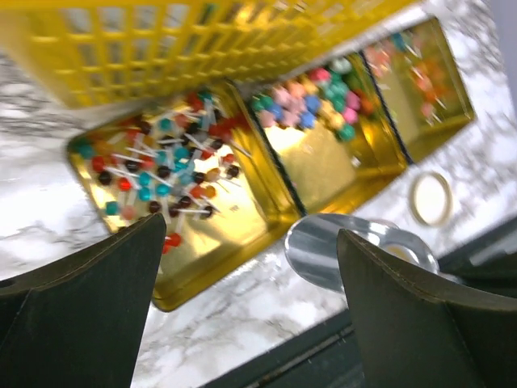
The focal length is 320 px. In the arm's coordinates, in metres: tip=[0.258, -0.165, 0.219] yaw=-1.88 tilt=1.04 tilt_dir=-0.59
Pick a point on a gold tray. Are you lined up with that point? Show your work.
Gold tray: pixel (259, 210)
Going straight down, the gripper lands at: (175, 234)
Offset right in the image ≈ 0.097 m
Offset up in the image ≈ 0.027 m
Image right, in the arm's axes = (cos(yaw), sin(yaw)) = (cos(-1.88), sin(-1.88)) = (-0.304, -0.953)
Image up, in the arm's axes = (-sin(yaw), cos(yaw)) = (0.953, -0.304)
Move = offset right × image right + offset up × image up = 0.097 × (-0.304, -0.953) + 0.027 × (0.953, -0.304) = (-0.004, -0.101) m
New position = tip + move = (0.258, -0.165) + (-0.004, -0.101) = (0.254, -0.266) m
Length of the move = √((-0.004)² + (-0.101)²) = 0.101 m
Lined up (within 0.02 m)? 0.101 ≥ 0.02, so no
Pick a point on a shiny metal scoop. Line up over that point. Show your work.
Shiny metal scoop: pixel (408, 246)
Going straight down, the gripper lands at: (175, 234)
Offset right in the image ≈ 0.151 m
Offset up in the image ≈ -0.009 m
Image right, in the arm's axes = (cos(yaw), sin(yaw)) = (cos(-1.88), sin(-1.88)) = (-0.304, -0.953)
Image up, in the arm's axes = (-sin(yaw), cos(yaw)) = (0.953, -0.304)
Move = offset right × image right + offset up × image up = 0.151 × (-0.304, -0.953) + (-0.009) × (0.953, -0.304) = (-0.054, -0.141) m
New position = tip + move = (0.258, -0.165) + (-0.054, -0.141) = (0.204, -0.306) m
Length of the move = √((-0.054)² + (-0.141)²) = 0.151 m
Lined up before the move (within 0.02 m)? 0.151 ≥ 0.02, so no
